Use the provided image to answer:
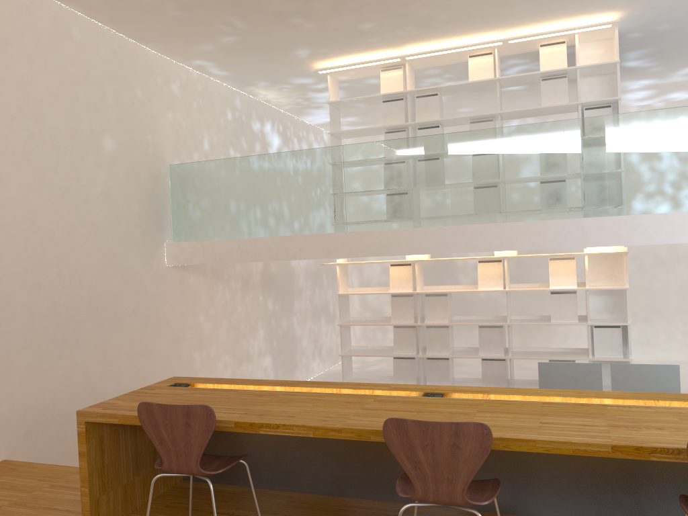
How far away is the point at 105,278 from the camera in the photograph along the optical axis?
16.4 ft

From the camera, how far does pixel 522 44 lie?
5788 millimetres

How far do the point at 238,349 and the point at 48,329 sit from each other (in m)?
2.77

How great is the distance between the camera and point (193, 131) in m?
6.30

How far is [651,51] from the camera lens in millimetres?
6466

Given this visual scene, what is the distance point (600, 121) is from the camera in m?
4.50

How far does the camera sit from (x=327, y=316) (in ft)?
31.5

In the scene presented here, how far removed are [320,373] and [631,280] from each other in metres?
5.01

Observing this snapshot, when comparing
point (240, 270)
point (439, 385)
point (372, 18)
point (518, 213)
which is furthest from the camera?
point (240, 270)

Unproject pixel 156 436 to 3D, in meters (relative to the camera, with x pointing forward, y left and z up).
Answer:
(2.55, 0.80, -0.76)

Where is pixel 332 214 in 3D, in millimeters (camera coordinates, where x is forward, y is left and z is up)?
(5270, 98, 383)

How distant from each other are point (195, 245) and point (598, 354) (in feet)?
12.9

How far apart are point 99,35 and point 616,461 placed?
16.2 feet

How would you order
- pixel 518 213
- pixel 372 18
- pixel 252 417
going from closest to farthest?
pixel 252 417
pixel 518 213
pixel 372 18

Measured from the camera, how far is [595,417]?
2324mm

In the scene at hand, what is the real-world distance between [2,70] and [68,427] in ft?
8.68

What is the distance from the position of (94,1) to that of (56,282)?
221 centimetres

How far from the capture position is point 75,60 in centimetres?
478

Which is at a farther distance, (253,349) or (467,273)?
(467,273)

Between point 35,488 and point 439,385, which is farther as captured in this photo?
point 35,488

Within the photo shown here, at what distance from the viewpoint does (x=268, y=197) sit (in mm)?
5487

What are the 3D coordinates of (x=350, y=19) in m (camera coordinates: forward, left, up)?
(5.16, -0.06, 2.07)

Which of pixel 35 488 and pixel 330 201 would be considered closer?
pixel 35 488
